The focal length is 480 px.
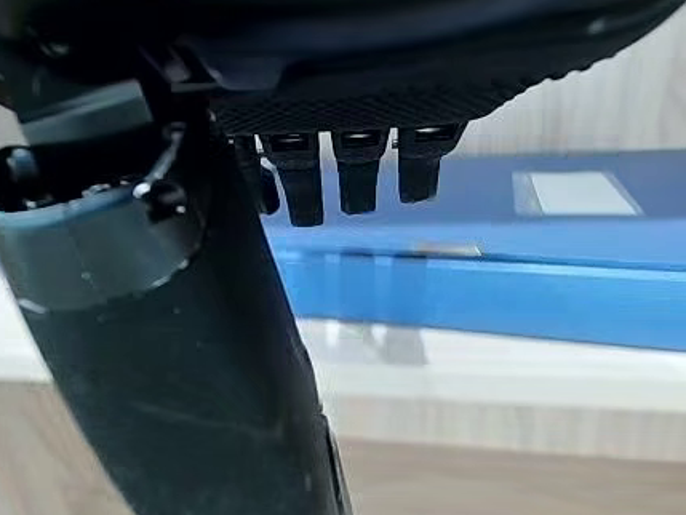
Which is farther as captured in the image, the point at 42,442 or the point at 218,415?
the point at 42,442

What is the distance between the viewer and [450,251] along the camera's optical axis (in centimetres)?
21.6

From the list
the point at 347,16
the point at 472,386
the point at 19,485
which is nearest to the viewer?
the point at 347,16

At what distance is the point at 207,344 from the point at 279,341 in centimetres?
1.2

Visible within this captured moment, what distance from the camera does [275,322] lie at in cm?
7.1

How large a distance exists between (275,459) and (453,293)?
0.521ft

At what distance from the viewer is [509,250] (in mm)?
215

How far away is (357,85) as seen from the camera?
6.5 cm

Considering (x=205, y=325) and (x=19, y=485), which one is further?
(x=19, y=485)

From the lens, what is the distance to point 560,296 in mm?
211

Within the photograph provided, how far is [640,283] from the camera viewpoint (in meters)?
0.203

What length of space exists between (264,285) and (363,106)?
30mm

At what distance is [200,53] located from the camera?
5.5 centimetres

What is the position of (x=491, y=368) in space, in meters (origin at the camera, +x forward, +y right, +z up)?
(0.205, 0.061, -0.046)

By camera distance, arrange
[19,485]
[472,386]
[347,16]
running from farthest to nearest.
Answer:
[19,485]
[472,386]
[347,16]

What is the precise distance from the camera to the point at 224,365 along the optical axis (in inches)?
2.52

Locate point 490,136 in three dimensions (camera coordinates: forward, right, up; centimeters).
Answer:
(43.9, 13.0, 10.8)

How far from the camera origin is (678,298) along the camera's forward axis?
20.2 cm

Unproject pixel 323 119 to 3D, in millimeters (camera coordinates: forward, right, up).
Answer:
(76, -3, 22)

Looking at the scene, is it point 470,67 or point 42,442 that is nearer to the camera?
point 470,67

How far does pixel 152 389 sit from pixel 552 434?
0.552 meters

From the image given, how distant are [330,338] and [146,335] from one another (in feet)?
0.563
